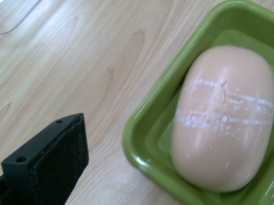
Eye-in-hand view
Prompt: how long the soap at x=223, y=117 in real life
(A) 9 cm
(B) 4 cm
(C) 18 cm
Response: (A)

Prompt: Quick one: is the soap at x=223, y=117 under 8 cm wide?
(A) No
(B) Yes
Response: (B)

